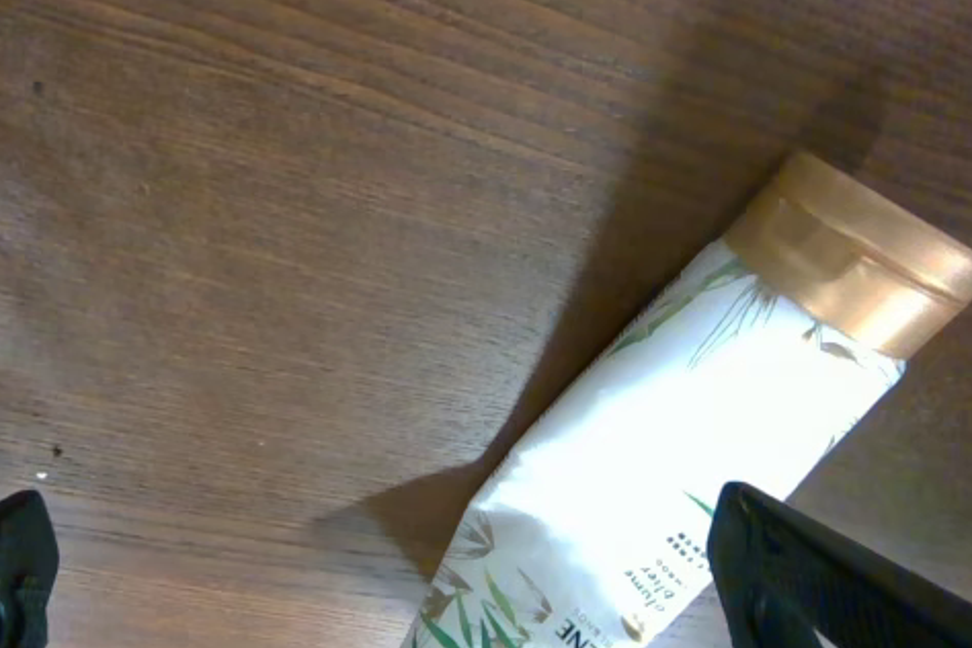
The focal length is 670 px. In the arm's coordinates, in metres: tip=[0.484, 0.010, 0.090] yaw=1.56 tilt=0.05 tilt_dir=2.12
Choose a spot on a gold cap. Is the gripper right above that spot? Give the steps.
Gold cap: at (880, 275)
Where the gripper would land: (370, 266)
Gap right in the picture ~ 0.104 m
Gap up in the picture ~ 0.018 m
Picture right, in the arm's axes = (cos(yaw), sin(yaw)) = (cos(1.56), sin(1.56)) = (0.011, 1.000)
Picture up, in the arm's axes = (-sin(yaw), cos(yaw)) = (-1.000, 0.011)
Move = gap right * picture right + gap up * picture up = 0.104 * (0.011, 1.000) + 0.018 * (-1.000, 0.011) = (-0.017, 0.104) m
Target = tip + move = (0.484, 0.010) + (-0.017, 0.104) = (0.467, 0.114) m
Distance to move = sqrt((-0.017)**2 + 0.104**2) = 0.105 m
Lined up (within 0.02 m)? 0.105 >= 0.02, so no
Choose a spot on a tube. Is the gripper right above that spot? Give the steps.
Tube: at (757, 359)
Where the gripper would land: (370, 266)
Gap right in the picture ~ 0.087 m
Gap up in the picture ~ -0.006 m
Picture right, in the arm's axes = (cos(yaw), sin(yaw)) = (cos(1.56), sin(1.56)) = (0.011, 1.000)
Picture up, in the arm's axes = (-sin(yaw), cos(yaw)) = (-1.000, 0.011)
Move = gap right * picture right + gap up * picture up = 0.087 * (0.011, 1.000) + (-0.006) * (-1.000, 0.011) = (0.007, 0.087) m
Target = tip + move = (0.484, 0.010) + (0.007, 0.087) = (0.491, 0.097) m
Distance to move = sqrt(0.007**2 + 0.087**2) = 0.087 m
Lined up (within 0.02 m)? 0.087 >= 0.02, so no
